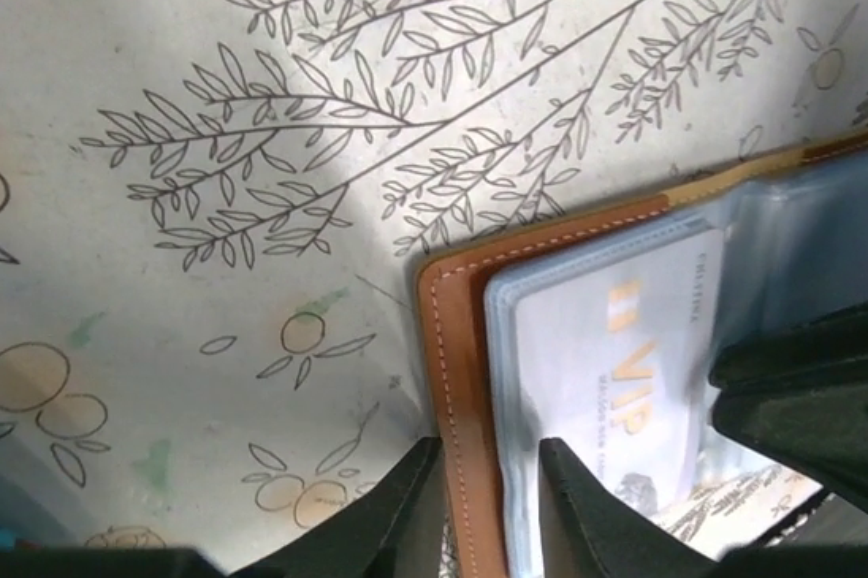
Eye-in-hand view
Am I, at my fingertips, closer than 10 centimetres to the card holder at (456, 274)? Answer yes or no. Yes.
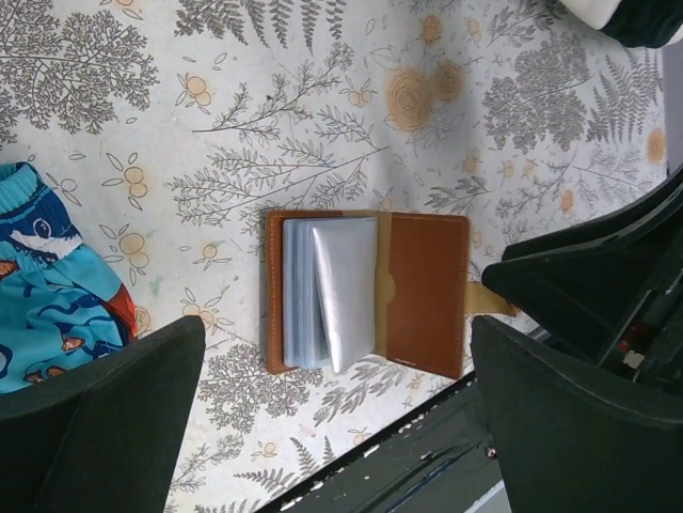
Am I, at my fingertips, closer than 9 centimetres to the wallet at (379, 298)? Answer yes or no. No.
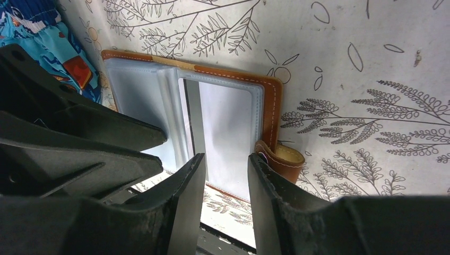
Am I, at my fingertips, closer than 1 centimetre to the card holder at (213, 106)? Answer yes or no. No.
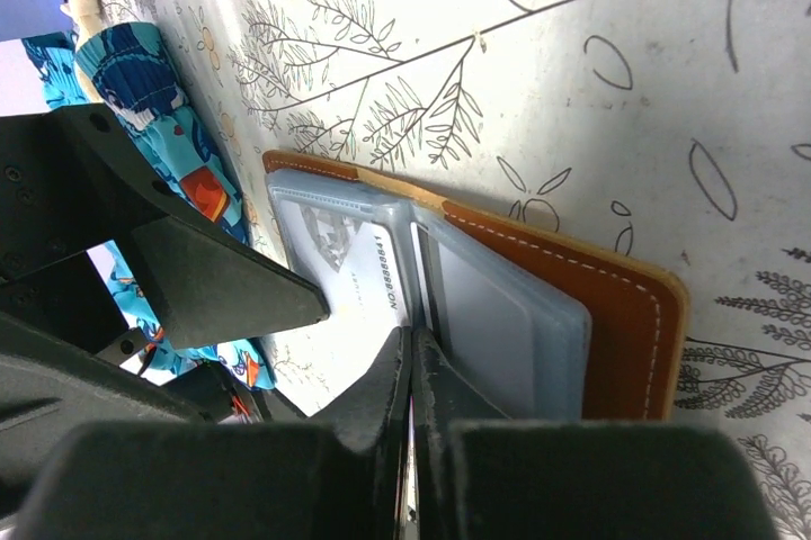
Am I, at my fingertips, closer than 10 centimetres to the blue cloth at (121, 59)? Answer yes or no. No.
